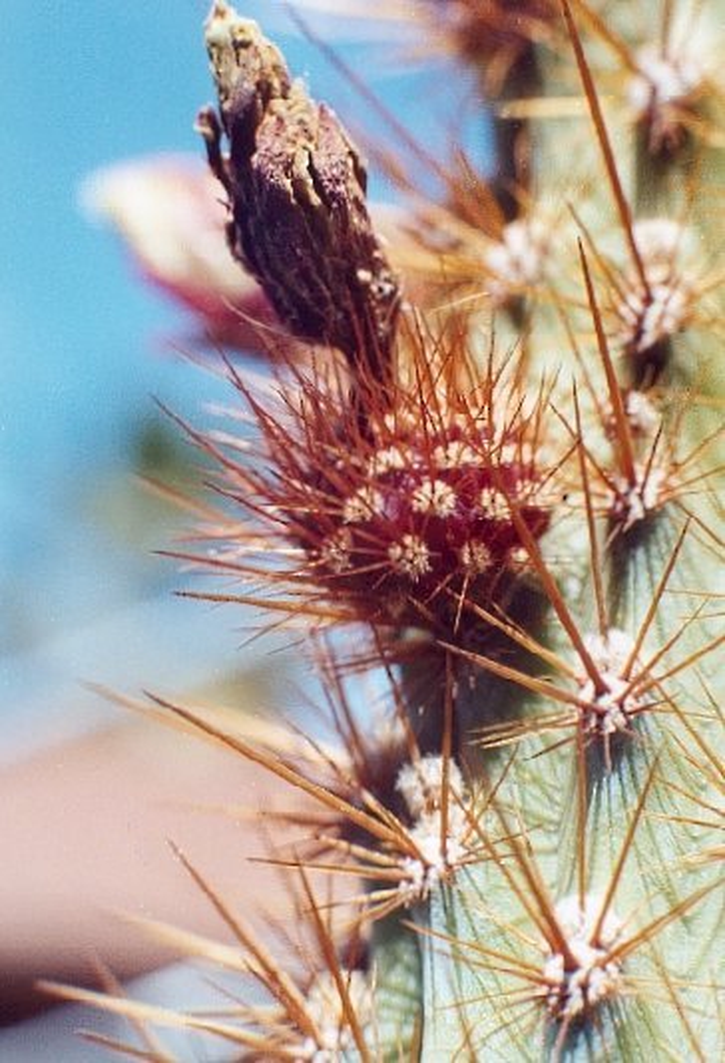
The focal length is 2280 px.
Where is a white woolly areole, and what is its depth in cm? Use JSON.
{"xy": [431, 825], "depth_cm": 20.1}
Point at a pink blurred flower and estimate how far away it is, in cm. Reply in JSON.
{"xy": [184, 243], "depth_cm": 24.4}
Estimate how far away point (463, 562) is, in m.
0.195
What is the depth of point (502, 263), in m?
0.223
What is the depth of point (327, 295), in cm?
19.5
